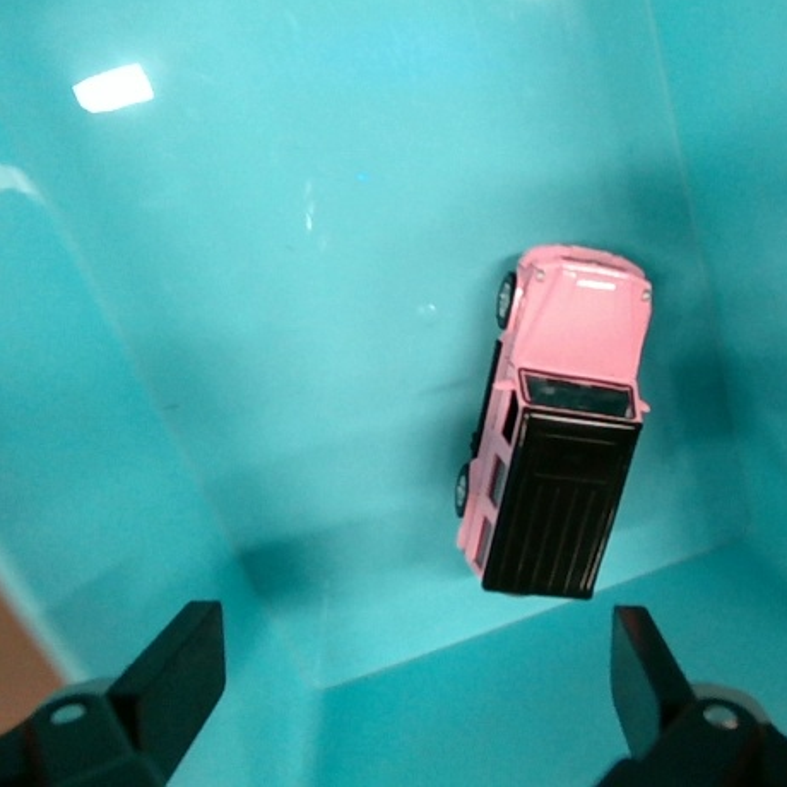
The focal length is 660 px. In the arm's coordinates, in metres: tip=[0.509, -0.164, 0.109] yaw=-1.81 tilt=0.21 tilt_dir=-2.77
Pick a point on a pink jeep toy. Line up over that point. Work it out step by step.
Pink jeep toy: at (560, 423)
Spot straight below the gripper: (404, 451)
Gap right in the picture ≈ 0.051 m
Gap up in the picture ≈ 0.026 m
Picture right, in the arm's axes = (cos(yaw), sin(yaw)) = (cos(-1.81), sin(-1.81)) = (-0.237, -0.972)
Picture up, in the arm's axes = (-sin(yaw), cos(yaw)) = (0.972, -0.237)
Move = gap right × picture right + gap up × picture up = 0.051 × (-0.237, -0.972) + 0.026 × (0.972, -0.237) = (0.013, -0.056) m
New position = tip + move = (0.509, -0.164) + (0.013, -0.056) = (0.522, -0.220) m
Distance to move = √(0.013² + (-0.056)²) = 0.057 m
Lined up to begin with (within 0.02 m)? 0.057 ≥ 0.02, so no
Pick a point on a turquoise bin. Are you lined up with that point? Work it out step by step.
Turquoise bin: at (211, 264)
Spot straight below the gripper: (404, 451)
Gap right in the picture ≈ -0.064 m
Gap up in the picture ≈ 0.077 m
Picture right, in the arm's axes = (cos(yaw), sin(yaw)) = (cos(-1.81), sin(-1.81)) = (-0.237, -0.972)
Picture up, in the arm's axes = (-sin(yaw), cos(yaw)) = (0.972, -0.237)
Move = gap right × picture right + gap up × picture up = -0.064 × (-0.237, -0.972) + 0.077 × (0.972, -0.237) = (0.090, 0.044) m
New position = tip + move = (0.509, -0.164) + (0.090, 0.044) = (0.599, -0.120) m
Distance to move = √(0.090² + 0.044²) = 0.100 m
Lined up (within 0.02 m)? 0.100 ≥ 0.02, so no
